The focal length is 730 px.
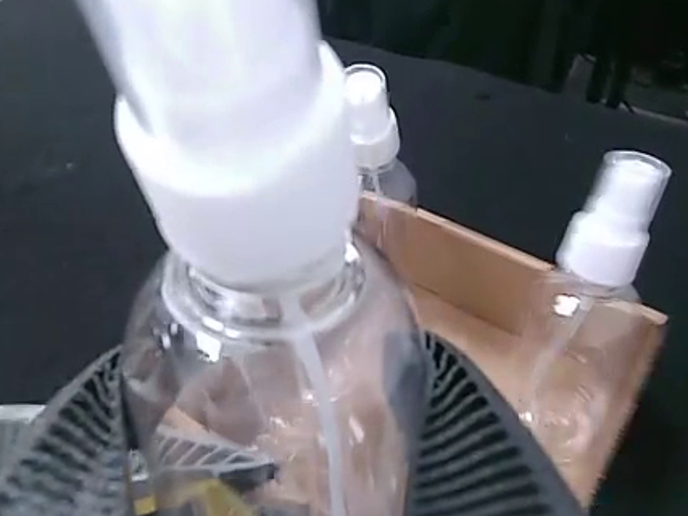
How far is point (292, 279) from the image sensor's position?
8.8 centimetres

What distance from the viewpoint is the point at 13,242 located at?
39.2 cm

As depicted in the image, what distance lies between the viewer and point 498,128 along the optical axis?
44.4cm

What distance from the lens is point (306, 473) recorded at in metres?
0.11

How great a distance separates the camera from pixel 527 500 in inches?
3.41

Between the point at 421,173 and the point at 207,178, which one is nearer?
the point at 207,178

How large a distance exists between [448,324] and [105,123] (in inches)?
10.10

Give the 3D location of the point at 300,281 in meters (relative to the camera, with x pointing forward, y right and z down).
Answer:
(0.089, -0.005, 0.003)

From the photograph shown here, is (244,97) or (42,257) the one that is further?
(42,257)

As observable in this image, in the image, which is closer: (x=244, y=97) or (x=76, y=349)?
(x=244, y=97)

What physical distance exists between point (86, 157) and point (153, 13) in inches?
15.94

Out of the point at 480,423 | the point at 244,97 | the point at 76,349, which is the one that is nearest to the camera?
the point at 244,97

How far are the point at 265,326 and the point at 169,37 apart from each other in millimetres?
43

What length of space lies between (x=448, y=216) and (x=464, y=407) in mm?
308

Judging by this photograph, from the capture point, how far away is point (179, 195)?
0.244 ft

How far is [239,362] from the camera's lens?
9.7 cm

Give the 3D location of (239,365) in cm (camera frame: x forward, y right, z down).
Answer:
(9.7, -1.4, 1.4)

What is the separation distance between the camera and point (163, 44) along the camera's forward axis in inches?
2.44

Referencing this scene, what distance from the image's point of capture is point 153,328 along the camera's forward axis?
0.330 feet

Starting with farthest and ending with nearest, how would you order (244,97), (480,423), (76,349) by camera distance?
(76,349) > (480,423) > (244,97)

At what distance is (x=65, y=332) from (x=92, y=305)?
1.9 cm

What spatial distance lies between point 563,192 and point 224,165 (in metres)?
0.36

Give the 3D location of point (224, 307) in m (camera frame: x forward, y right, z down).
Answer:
(0.092, -0.015, 0.006)
